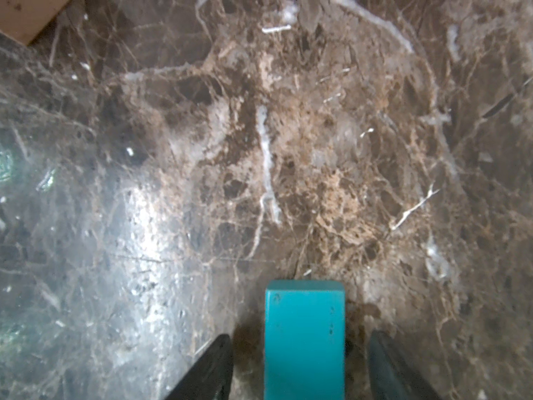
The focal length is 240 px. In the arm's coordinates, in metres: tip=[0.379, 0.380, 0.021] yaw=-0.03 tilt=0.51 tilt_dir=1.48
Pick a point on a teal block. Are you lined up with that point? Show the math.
Teal block: at (303, 351)
Spot straight below the gripper: (303, 345)
Gap right in the picture ~ 0.000 m
Gap up in the picture ~ 0.002 m
Picture right, in the arm's axes = (cos(yaw), sin(yaw)) = (cos(-0.03), sin(-0.03)) = (1.000, -0.030)
Picture up, in the arm's axes = (-sin(yaw), cos(yaw)) = (0.030, 1.000)
Move = gap right * picture right + gap up * picture up = 0.000 * (1.000, -0.030) + 0.002 * (0.030, 1.000) = (0.000, 0.002) m
Goal = tip + move = (0.379, 0.380) + (0.000, 0.002) = (0.379, 0.382) m
Length of the move = sqrt(0.000**2 + 0.002**2) = 0.002 m
Lined up (within 0.02 m)? 0.002 < 0.02, so yes
